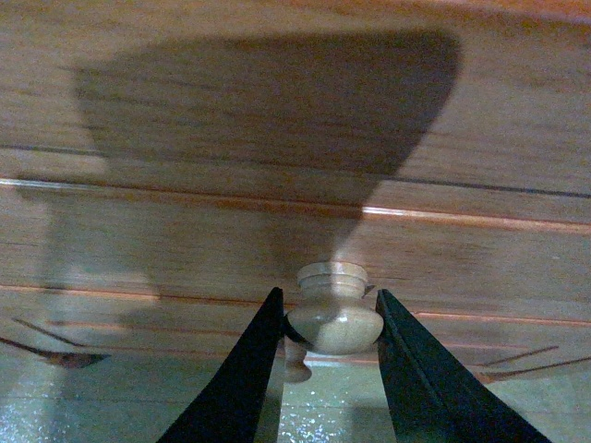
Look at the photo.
Q1. Farther one, the spot at pixel (193, 178) or the spot at pixel (501, 333)?
A1. The spot at pixel (501, 333).

Q2. Farther one, the spot at pixel (554, 274) or the spot at pixel (18, 197)?
A2. The spot at pixel (554, 274).

Q3. Where along the depth axis is the round knob @ (334, 318), counting from the camera? (Unit: cm)
A3. Around 8.2 centimetres.

Q4. Distance of the spot at pixel (291, 314) from the lens? (Unit: cm)
A4. Around 8.4 centimetres.

Q5. Please report the distance between the lens and the spot at pixel (319, 340). (Unit: cm)
A5. Around 8.4 centimetres.

